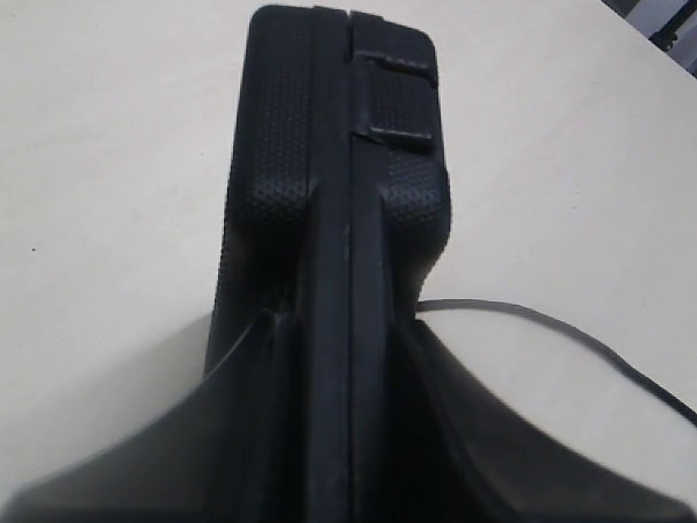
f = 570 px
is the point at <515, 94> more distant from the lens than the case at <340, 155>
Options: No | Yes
Yes
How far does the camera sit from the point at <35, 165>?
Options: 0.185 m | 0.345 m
0.345 m
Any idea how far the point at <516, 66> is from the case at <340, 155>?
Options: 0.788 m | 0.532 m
0.532 m
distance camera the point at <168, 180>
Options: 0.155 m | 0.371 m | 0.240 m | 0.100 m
0.371 m
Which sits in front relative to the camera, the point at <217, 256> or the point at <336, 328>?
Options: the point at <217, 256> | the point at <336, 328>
the point at <336, 328>
